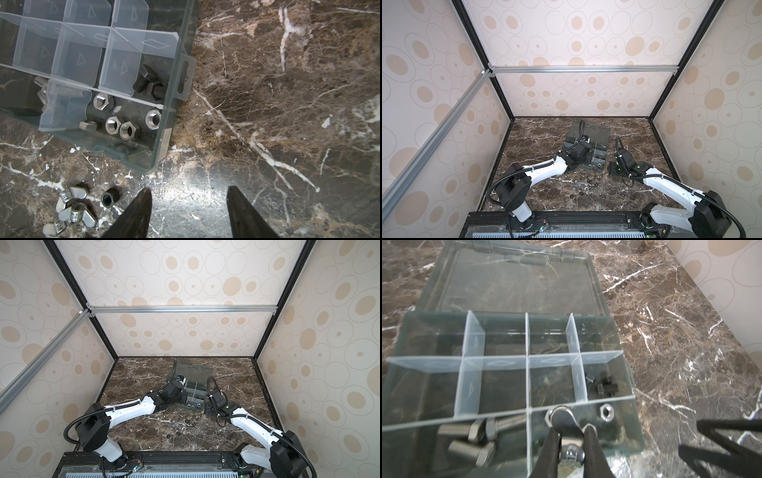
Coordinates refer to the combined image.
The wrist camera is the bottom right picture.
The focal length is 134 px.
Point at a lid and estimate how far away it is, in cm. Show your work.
Pixel: (515, 281)
Endpoints: (431, 275), (597, 279)
Apparent size = √((597 − 431)² + (279 − 275)²) = 166 px
Physical size ≈ 32.4 cm
Depth = focal length × physical size ÷ apparent size = 134 × 32.4 ÷ 166 = 26.2 cm
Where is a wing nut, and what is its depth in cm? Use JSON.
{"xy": [564, 420], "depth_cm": 8.8}
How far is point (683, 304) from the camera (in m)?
0.369
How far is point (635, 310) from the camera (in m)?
0.322
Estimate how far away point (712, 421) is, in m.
0.164
